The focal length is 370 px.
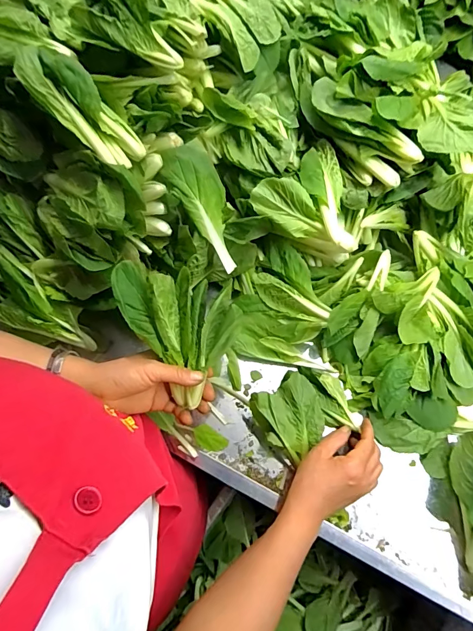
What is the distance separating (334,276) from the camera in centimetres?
49.1

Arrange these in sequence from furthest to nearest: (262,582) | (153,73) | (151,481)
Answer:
(153,73)
(262,582)
(151,481)

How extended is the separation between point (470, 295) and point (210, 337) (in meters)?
0.34

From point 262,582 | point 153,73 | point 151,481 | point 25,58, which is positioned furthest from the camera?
point 153,73

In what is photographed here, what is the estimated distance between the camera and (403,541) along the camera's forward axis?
0.45 m

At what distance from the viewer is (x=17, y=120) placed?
0.49m

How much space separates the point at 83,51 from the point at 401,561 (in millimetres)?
727

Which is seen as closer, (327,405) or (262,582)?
(262,582)

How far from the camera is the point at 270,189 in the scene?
1.522 feet

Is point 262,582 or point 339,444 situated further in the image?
point 339,444

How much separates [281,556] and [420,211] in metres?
0.46

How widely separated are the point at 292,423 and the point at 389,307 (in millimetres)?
189

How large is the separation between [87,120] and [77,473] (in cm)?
36.6

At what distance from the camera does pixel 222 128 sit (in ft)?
1.60

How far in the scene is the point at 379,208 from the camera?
0.49 m

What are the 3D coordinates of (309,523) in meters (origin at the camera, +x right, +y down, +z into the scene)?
(0.078, 0.222, 0.396)

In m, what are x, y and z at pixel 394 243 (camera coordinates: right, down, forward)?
(0.226, -0.104, 0.533)

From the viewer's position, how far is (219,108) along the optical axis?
480 millimetres

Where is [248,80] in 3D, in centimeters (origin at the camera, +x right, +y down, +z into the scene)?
(1.5, -30.3, 47.9)

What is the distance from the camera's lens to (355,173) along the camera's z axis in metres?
0.47

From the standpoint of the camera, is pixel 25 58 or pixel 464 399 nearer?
pixel 25 58

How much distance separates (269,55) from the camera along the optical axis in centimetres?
47.1

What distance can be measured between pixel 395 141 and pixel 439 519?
46.0 cm
